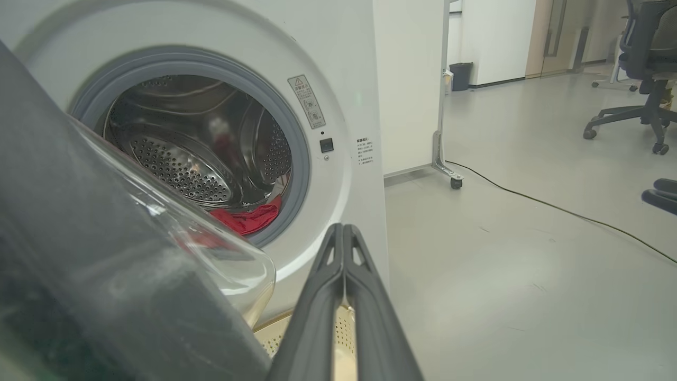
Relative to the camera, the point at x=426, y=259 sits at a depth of 84.1 centimetres.
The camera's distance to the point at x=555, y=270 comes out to 77.1 centimetres.
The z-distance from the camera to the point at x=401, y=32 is 87.1 centimetres.
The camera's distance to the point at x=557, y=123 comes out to 166.9 centimetres.
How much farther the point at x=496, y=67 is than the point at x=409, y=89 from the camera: 142.3 centimetres.
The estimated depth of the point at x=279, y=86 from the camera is 34.6 centimetres.
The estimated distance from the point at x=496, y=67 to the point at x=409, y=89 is 206.9 centimetres.
